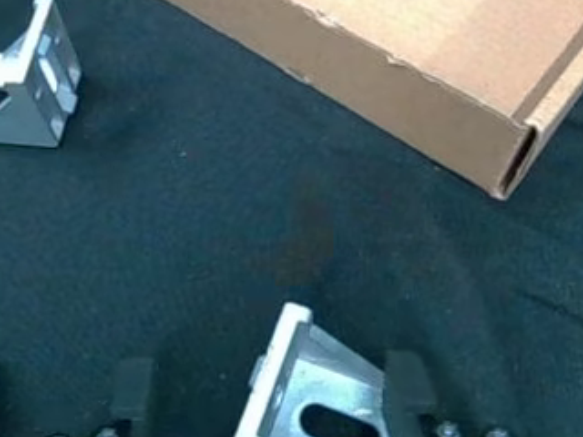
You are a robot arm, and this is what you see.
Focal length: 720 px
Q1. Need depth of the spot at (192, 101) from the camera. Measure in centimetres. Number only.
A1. 24.9

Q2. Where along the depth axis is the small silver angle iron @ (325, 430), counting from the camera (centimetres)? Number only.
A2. 19.9

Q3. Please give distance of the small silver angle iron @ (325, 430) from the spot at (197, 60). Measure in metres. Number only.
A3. 0.134

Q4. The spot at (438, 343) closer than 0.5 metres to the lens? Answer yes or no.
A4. Yes

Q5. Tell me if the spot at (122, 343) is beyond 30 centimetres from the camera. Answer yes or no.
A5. No

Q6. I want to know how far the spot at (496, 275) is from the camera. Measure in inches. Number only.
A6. 8.8

